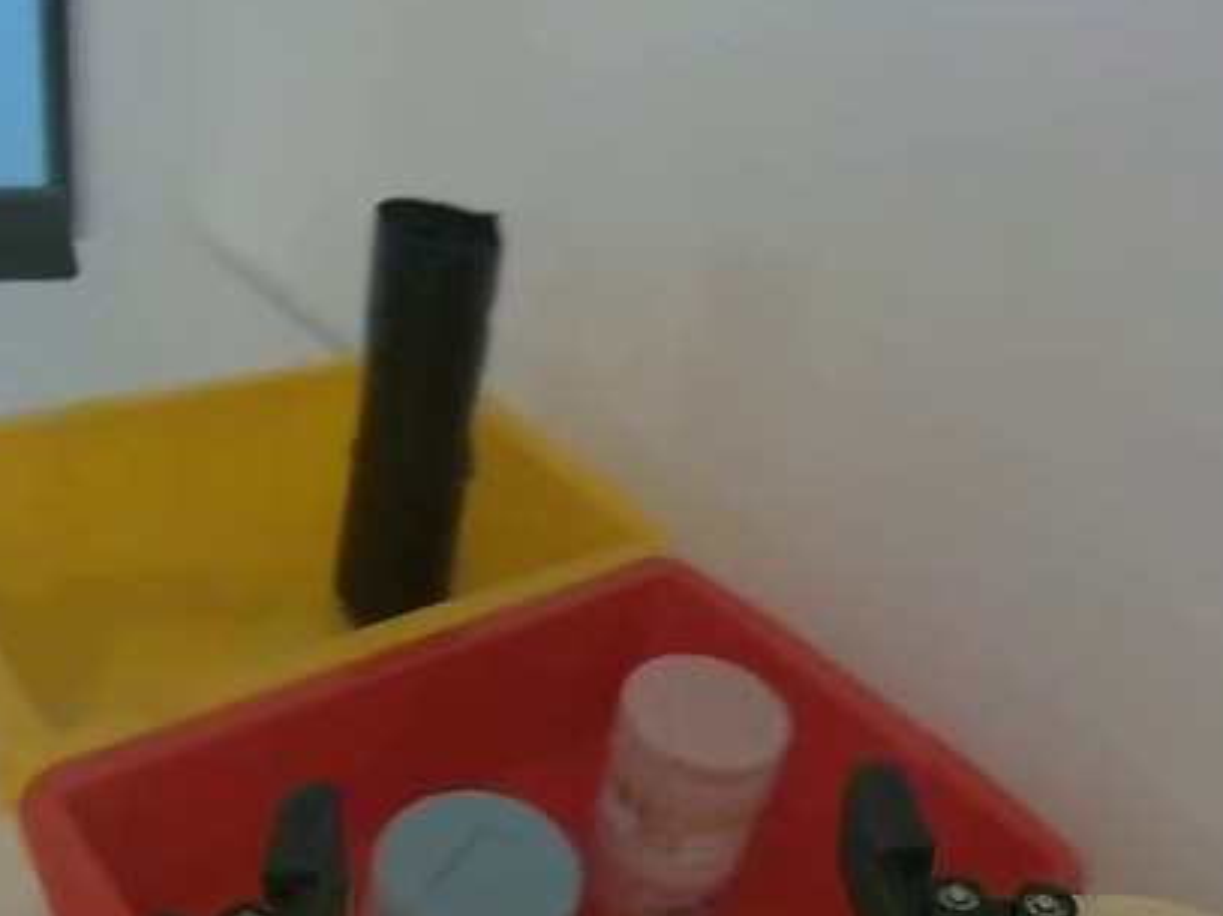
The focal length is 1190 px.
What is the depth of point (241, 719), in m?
0.321
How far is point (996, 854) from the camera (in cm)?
34.0
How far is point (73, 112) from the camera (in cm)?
89.3
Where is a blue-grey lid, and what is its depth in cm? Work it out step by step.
Location: (476, 875)
Edge pixels: (374, 890), (575, 904)
Span in pixels = √((575 - 374)² + (904 - 890)²) = 201 px
Physical span ≈ 4.6 cm
Distance from the camera = focal length × physical span / span in pixels = 1190 × 4.6 / 201 = 27.2 cm
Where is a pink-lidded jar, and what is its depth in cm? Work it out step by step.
Location: (704, 731)
Edge pixels: (606, 780), (754, 817)
Span in pixels = √((754 - 606)² + (817 - 780)²) = 153 px
Physical span ≈ 4.3 cm
Distance from the camera = focal length × physical span / span in pixels = 1190 × 4.3 / 153 = 33.4 cm
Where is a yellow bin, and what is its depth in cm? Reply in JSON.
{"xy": [109, 566], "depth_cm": 46.8}
